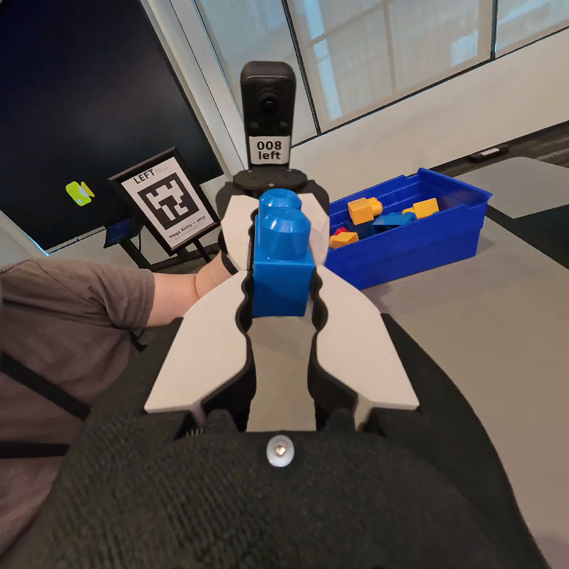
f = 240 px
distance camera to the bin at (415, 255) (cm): 38
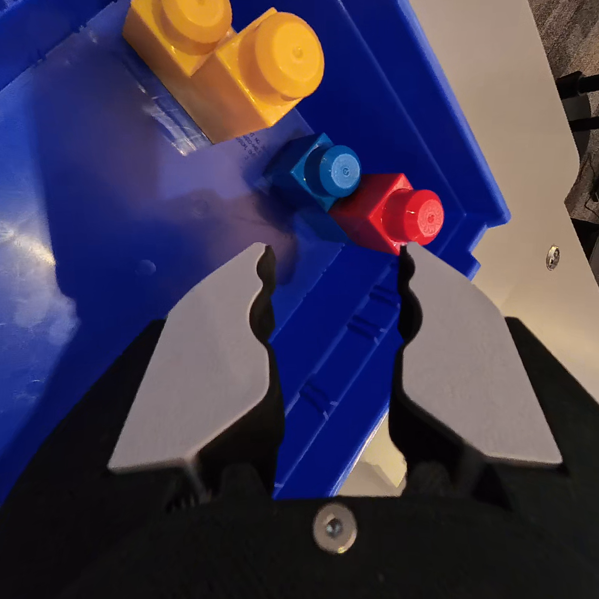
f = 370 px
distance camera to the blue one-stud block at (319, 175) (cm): 18
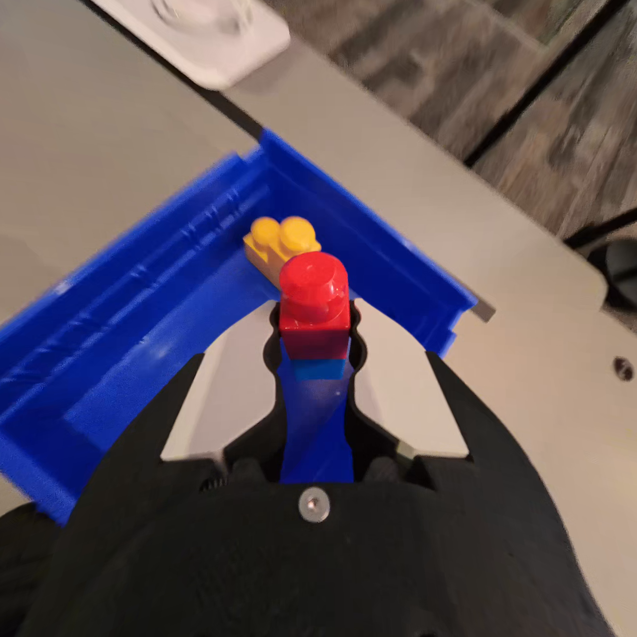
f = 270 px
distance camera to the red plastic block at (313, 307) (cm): 10
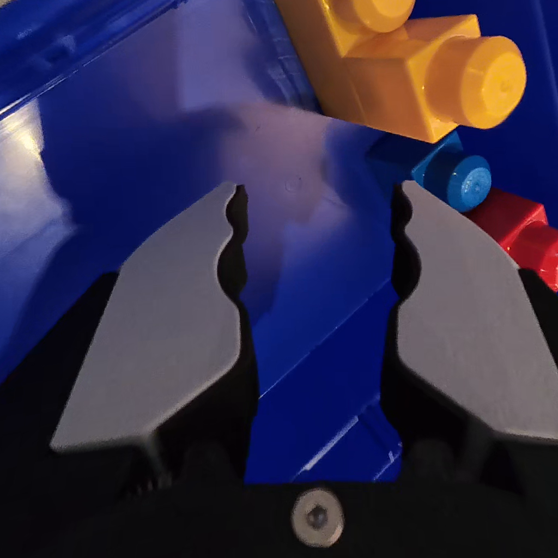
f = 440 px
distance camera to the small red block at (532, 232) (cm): 18
